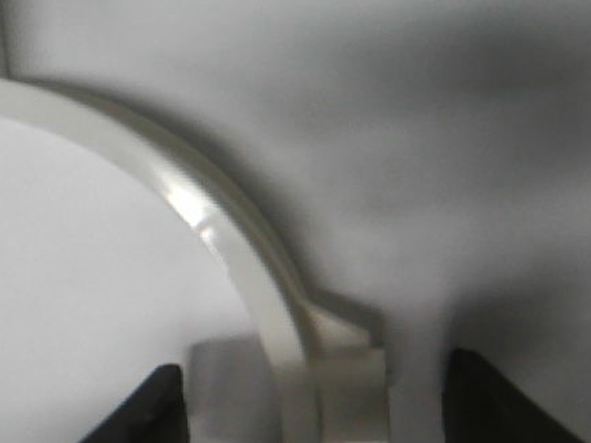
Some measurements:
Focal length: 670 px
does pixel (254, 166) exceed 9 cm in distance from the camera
Yes
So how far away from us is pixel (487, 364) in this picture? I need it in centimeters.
Around 10.7 cm
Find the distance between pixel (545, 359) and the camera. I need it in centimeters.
Around 12.0 cm
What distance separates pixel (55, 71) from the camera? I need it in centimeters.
Around 12.3 cm
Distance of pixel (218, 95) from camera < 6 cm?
No
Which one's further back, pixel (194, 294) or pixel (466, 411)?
Pixel (194, 294)
